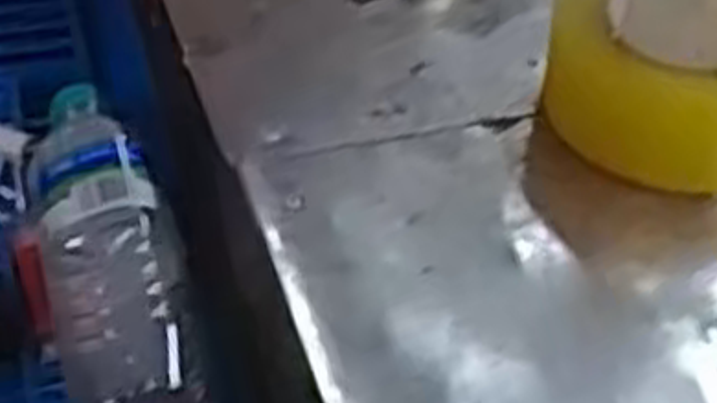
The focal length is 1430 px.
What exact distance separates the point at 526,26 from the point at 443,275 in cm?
17.2

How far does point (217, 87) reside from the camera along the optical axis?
0.644m

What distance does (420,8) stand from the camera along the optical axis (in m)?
0.695

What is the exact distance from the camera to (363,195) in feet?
1.936

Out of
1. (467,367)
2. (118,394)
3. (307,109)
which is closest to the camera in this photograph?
(467,367)

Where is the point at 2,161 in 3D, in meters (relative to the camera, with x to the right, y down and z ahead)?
(-0.186, -0.021, 0.750)

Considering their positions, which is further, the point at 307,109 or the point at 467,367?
the point at 307,109

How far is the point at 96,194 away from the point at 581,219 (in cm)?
21.6

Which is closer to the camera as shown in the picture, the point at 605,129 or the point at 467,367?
the point at 467,367

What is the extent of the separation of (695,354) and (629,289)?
0.040 m

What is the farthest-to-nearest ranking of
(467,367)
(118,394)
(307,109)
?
(307,109), (118,394), (467,367)

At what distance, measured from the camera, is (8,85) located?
85.0cm

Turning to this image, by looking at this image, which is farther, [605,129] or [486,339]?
[605,129]

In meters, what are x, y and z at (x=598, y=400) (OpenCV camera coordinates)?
(0.085, 0.070, 0.505)

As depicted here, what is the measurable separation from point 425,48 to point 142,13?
6.75 inches

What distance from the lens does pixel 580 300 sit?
544mm

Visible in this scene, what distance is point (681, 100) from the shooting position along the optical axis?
1.874ft

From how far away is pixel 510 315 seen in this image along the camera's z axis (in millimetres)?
535

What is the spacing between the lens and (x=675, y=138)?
22.54 inches

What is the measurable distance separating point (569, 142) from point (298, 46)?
0.143 meters

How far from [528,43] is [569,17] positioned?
0.057 metres

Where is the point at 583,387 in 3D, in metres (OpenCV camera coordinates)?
(0.080, 0.066, 0.510)

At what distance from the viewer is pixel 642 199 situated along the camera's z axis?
1.925 feet
